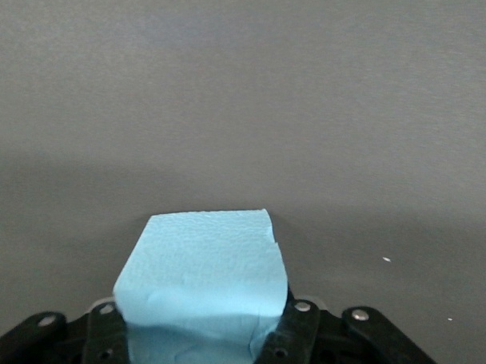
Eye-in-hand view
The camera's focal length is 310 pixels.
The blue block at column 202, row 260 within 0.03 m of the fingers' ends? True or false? false
